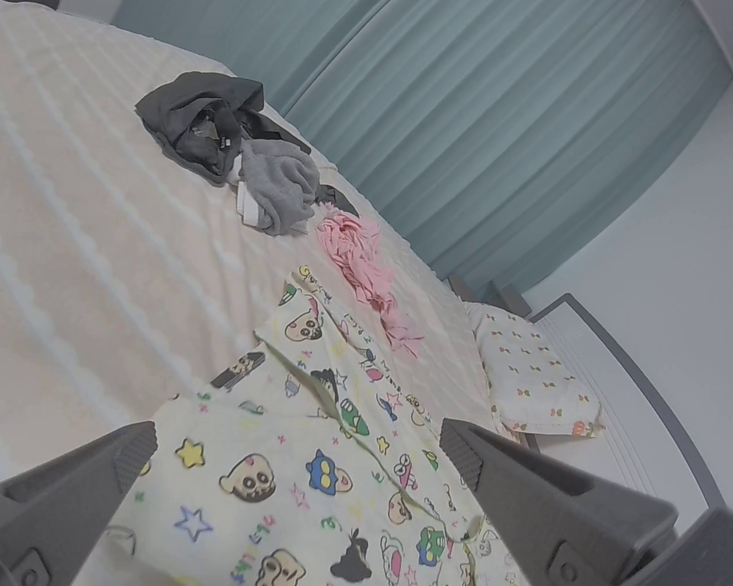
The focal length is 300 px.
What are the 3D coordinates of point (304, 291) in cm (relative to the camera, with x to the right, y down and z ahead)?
(-8.8, -0.2, 43.0)

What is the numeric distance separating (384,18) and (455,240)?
1236mm

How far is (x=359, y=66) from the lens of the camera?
4.367 feet

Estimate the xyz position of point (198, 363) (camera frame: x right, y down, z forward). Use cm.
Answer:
(-14.5, 6.5, 23.7)

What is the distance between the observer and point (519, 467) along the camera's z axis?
0.208 feet

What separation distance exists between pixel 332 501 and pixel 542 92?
72.91 inches

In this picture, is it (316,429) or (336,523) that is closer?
(336,523)

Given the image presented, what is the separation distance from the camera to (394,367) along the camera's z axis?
0.53 m

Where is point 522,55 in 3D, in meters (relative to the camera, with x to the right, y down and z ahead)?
(0.855, -1.157, 1.228)

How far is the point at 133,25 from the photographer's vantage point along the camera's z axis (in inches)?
46.96

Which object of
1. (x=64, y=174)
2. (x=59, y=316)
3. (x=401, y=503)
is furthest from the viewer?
(x=401, y=503)

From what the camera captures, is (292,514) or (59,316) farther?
(292,514)

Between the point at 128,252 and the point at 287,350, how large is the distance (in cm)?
19.6

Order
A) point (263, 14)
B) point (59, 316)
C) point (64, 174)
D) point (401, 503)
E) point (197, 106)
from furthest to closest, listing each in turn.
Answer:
point (263, 14)
point (197, 106)
point (401, 503)
point (64, 174)
point (59, 316)

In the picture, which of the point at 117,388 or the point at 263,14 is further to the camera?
the point at 263,14

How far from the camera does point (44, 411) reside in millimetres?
112

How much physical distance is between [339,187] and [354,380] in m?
0.85

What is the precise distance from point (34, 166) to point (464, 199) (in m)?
1.70

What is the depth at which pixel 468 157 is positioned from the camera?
1.49 m

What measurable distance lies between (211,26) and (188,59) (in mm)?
926

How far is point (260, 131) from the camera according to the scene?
1.773 feet

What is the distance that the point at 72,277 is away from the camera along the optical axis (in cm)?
16.9

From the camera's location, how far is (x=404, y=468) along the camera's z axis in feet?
1.18
